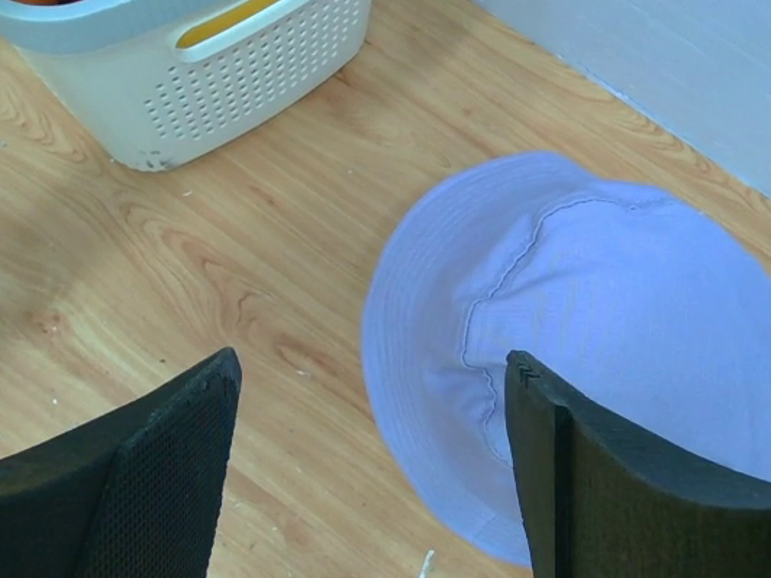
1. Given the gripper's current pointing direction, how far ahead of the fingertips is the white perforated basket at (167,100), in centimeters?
~25.8 cm
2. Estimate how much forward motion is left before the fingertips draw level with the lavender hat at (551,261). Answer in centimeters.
~8.7 cm
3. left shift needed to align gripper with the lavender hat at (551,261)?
no
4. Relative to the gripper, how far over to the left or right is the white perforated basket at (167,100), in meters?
left 0.140 m
